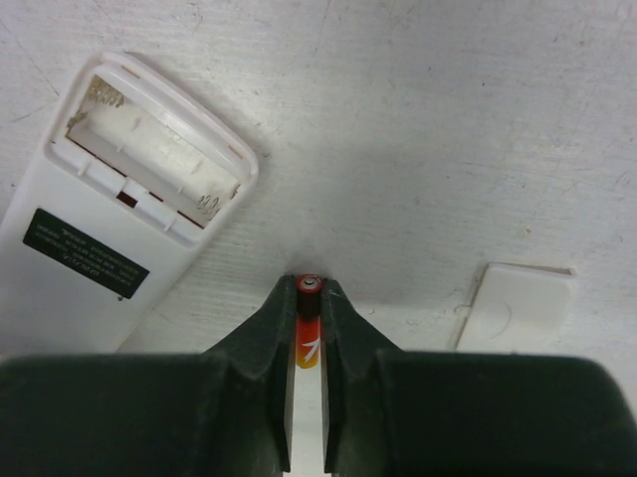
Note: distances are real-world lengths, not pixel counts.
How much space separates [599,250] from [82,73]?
175mm

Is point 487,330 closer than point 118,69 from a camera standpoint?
No

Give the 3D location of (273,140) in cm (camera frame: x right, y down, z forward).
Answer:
(-1.3, -2.9, 11.9)

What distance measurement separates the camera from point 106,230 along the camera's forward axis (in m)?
0.120

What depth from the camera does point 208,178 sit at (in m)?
0.126

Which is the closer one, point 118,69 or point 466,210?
point 118,69

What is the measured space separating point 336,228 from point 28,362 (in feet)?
0.354

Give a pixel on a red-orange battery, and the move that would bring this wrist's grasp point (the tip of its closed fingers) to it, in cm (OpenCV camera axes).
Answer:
(310, 333), offset (0.0, 1.8, 0.1)

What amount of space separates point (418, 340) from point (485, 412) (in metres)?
0.140

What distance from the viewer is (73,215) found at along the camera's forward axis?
11.7cm

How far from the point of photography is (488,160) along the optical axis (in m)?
0.120

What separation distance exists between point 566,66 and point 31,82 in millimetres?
150

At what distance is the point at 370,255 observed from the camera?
0.141m

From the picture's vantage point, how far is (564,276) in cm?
13.8

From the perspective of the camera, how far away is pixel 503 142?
0.116 meters

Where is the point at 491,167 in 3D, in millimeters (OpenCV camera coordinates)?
(54, -22, 121)

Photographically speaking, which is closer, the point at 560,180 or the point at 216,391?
the point at 216,391

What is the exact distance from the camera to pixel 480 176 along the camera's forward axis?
0.123 m
